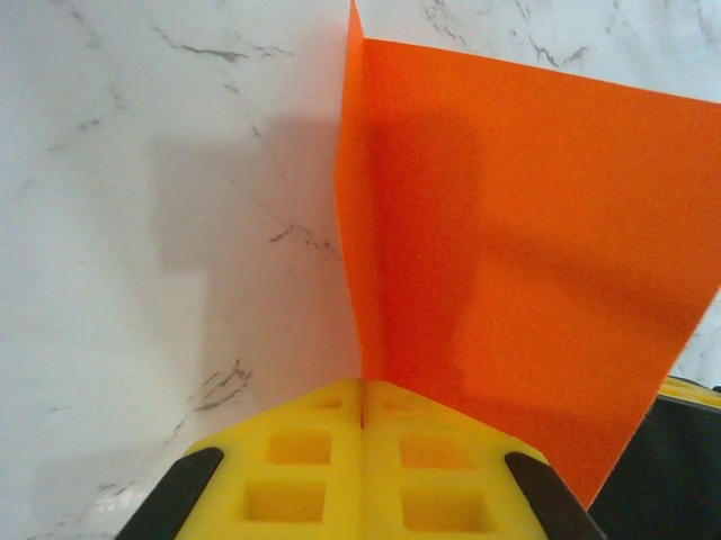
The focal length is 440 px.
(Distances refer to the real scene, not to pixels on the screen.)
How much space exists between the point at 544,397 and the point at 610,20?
0.144 m

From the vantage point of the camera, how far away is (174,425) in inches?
3.69

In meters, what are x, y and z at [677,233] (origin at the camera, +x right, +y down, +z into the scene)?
(0.057, -0.006, 0.078)

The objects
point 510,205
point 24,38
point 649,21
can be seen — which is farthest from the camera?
point 649,21

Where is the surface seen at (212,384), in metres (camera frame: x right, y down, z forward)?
(-0.032, 0.026, 0.097)

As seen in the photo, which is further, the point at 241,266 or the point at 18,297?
the point at 241,266

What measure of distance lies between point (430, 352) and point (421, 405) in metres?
0.030

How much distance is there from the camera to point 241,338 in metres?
0.099

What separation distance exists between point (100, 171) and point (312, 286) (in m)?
0.050

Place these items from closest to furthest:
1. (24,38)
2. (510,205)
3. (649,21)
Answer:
(24,38)
(510,205)
(649,21)

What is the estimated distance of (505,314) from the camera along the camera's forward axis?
0.097m

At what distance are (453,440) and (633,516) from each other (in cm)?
8.4

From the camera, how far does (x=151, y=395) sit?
3.56 inches

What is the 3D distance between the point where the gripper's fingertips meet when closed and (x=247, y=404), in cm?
2.8

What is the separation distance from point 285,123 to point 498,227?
0.052 meters

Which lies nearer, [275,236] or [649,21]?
[275,236]

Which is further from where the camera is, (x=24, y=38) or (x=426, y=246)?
(x=426, y=246)

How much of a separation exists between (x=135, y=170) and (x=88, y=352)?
0.036 m

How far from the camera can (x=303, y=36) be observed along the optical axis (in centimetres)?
9.8

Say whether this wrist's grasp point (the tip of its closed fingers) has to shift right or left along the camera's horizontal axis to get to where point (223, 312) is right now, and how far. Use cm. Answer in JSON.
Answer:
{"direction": "left", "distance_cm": 3.1}

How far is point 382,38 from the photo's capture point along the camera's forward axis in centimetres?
10.8

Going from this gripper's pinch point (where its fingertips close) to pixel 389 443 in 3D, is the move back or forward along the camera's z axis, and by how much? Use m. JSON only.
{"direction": "back", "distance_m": 0.029}

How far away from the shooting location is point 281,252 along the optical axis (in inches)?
4.01

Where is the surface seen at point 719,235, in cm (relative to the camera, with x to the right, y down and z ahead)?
(6.2, -0.6, 7.5)

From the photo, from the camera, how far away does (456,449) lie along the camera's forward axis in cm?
6.7

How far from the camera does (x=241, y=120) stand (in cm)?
9.3

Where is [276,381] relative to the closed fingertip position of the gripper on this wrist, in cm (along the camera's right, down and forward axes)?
(-2.1, -0.2, 1.0)
